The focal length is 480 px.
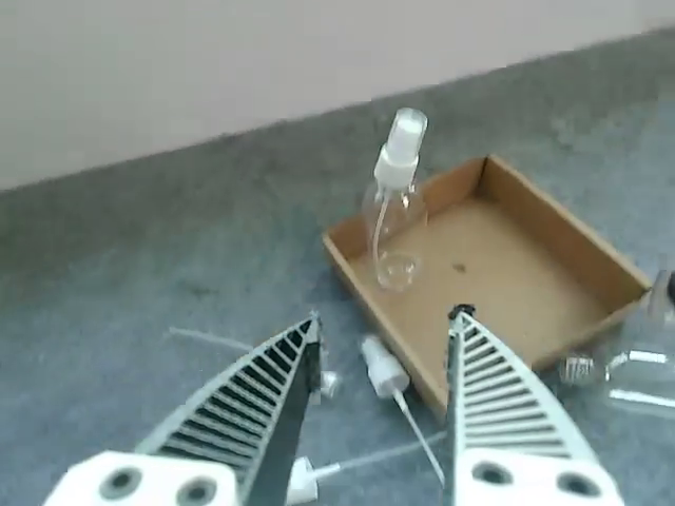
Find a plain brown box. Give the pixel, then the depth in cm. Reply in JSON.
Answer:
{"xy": [570, 226], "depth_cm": 32.8}

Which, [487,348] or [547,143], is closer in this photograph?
[487,348]

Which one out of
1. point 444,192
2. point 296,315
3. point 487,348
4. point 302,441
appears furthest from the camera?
point 444,192

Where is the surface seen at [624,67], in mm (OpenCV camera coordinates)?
(290, -185, 480)

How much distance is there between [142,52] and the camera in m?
0.420

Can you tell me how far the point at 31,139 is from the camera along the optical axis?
17.93 inches

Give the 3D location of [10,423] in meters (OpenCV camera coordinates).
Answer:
(-0.230, 0.121, 0.333)

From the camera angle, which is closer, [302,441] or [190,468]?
[190,468]

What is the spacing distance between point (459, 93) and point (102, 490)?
491 mm

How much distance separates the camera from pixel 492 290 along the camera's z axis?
34.6 cm

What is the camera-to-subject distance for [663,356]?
11.92 inches

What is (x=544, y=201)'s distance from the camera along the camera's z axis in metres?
0.339

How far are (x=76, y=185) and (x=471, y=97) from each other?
0.407 m

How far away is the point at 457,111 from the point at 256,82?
199 mm

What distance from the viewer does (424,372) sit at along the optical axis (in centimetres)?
27.3

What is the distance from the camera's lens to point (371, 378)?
11.97 inches

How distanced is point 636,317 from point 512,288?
80 mm

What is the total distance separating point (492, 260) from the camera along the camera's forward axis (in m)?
0.361
